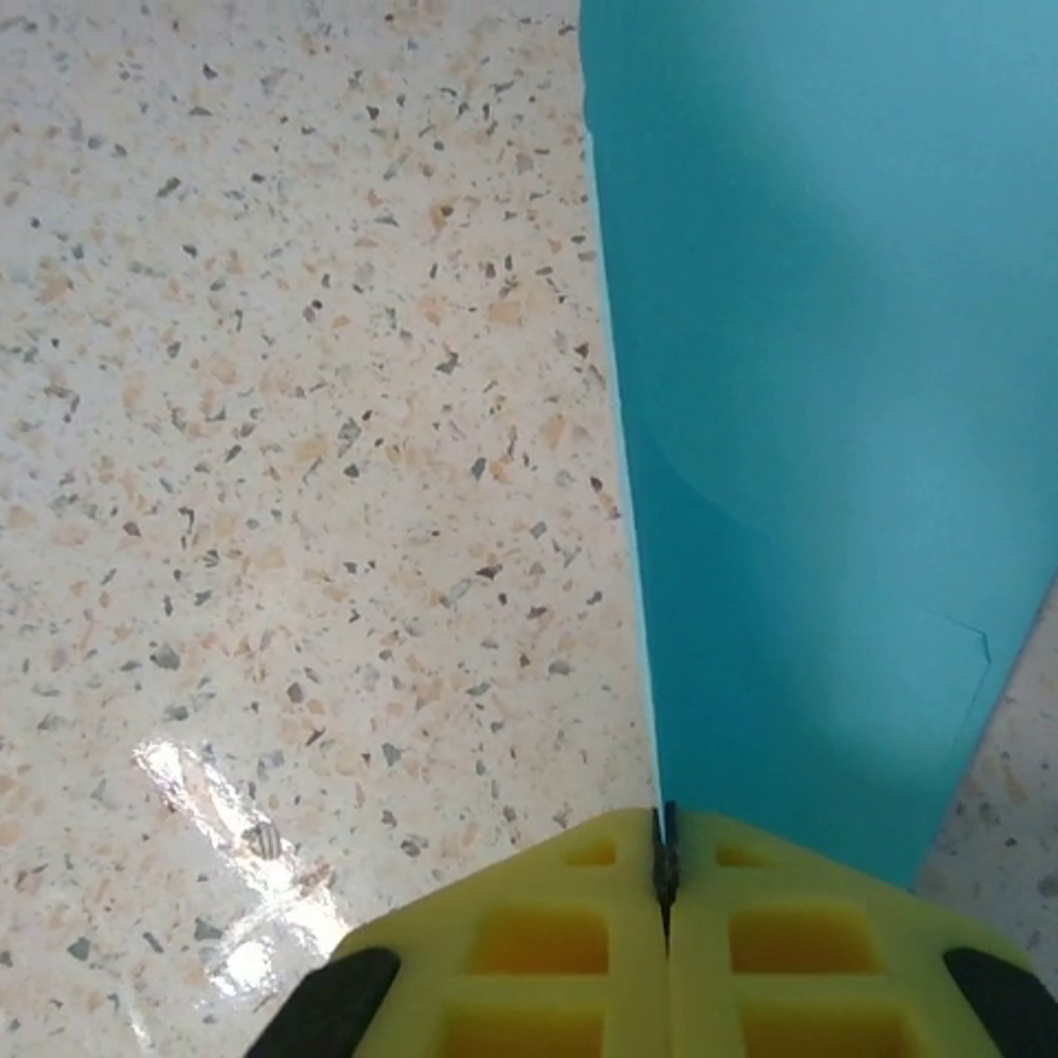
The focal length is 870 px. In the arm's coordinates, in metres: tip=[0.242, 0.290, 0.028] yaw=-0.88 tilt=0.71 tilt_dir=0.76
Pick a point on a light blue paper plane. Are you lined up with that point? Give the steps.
Light blue paper plane: at (895, 375)
Going straight down, the gripper lands at: (677, 840)
Error right in the picture ≈ 0.031 m
Error up in the picture ≈ 0.063 m
Picture right, in the arm's axes = (cos(yaw), sin(yaw)) = (cos(-0.88), sin(-0.88)) = (0.637, -0.771)
Picture up, in the arm's axes = (-sin(yaw), cos(yaw)) = (0.771, 0.637)
Move = error right × picture right + error up × picture up = 0.031 × (0.637, -0.771) + 0.063 × (0.771, 0.637) = (0.068, 0.016) m
Target = tip + move = (0.242, 0.290) + (0.068, 0.016) = (0.310, 0.306) m
Distance to move = √(0.068² + 0.016²) = 0.070 m
Lined up (within 0.02 m)? 0.070 ≥ 0.02, so no
